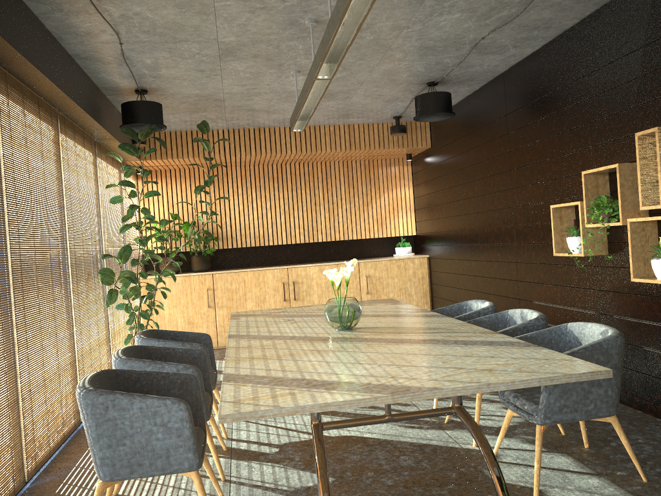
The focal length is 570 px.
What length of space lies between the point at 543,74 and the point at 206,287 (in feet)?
19.6

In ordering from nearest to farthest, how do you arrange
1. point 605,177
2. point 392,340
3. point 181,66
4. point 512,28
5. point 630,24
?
1. point 392,340
2. point 630,24
3. point 605,177
4. point 512,28
5. point 181,66

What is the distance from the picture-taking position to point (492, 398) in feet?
18.1

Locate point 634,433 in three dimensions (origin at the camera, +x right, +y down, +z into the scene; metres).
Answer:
(2.31, 1.41, 4.35)

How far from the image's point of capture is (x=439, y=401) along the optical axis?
5559 mm

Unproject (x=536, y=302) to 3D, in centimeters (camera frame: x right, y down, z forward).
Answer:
(232, 61, 644)

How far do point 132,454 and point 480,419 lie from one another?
3.03 meters

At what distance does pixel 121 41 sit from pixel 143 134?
162 cm

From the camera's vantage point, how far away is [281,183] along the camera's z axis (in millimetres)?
10195

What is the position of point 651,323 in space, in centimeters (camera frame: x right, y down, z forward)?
(260, 61, 464)

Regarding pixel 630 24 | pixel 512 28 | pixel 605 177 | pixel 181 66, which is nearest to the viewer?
pixel 630 24

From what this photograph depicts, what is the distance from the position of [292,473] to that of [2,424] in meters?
1.98

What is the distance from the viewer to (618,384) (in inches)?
139

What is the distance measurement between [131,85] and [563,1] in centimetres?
442

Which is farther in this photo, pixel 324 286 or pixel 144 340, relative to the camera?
pixel 324 286

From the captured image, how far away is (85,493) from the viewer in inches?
156

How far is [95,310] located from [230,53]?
10.5ft

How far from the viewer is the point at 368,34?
207 inches

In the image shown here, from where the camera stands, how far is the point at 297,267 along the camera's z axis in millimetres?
9627

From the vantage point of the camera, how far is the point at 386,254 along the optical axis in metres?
10.7

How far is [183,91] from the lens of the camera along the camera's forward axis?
6.68m

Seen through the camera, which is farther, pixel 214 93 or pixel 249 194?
pixel 249 194

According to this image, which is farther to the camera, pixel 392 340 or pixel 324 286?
pixel 324 286
